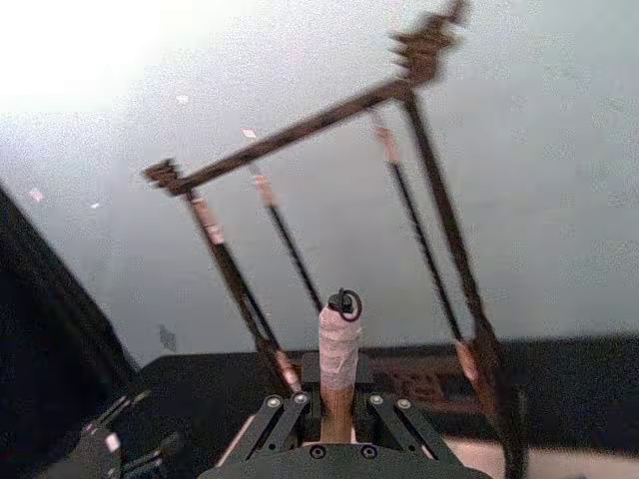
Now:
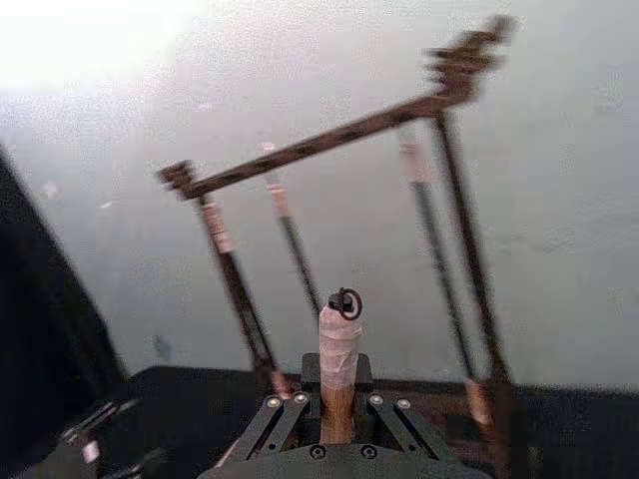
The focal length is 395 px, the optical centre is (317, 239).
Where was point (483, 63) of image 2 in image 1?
[444, 44]
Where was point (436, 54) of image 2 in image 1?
[398, 39]
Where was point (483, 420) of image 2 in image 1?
[473, 377]
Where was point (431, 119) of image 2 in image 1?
[400, 101]
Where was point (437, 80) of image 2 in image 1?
[401, 64]
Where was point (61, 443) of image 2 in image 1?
[84, 437]
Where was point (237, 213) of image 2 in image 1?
[225, 202]
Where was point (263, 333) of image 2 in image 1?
[262, 316]
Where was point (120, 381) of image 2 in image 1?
[131, 375]
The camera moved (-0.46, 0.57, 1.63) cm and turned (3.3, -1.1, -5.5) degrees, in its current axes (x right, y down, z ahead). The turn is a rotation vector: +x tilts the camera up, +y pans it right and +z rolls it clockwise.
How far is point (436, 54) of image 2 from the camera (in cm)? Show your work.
Match in image 1: (398, 39)
Lens distortion: small
Without the rotation = (398, 39) rotated by (-3.3, 1.1, 5.5) degrees = (421, 75)
Parallax in y = 75 − 54 = 21 px
Pixels from centre = 75 − 239 = -164 px
Depth = (focal length × move down − pixels from centre × move ahead) / parallax = (395 × 0.57 − (-164) × 1.63) / 21 = (225.15 − (-267.32)) / 21 = 492.47 / 21 = 23.5 cm
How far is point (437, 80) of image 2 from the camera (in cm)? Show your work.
Match in image 1: (401, 64)
Lens distortion: small
Without the rotation = (401, 64) rotated by (-3.3, 1.1, 5.5) degrees = (422, 99)
Parallax in y = 99 − 80 = 19 px
Pixels from centre = 99 − 239 = -140 px
Depth = (focal length × move down − pixels from centre × move ahead) / parallax = (395 × 0.57 − (-140) × 1.63) / 19 = (225.15 − (-228.2)) / 19 = 453.35 / 19 = 23.9 cm
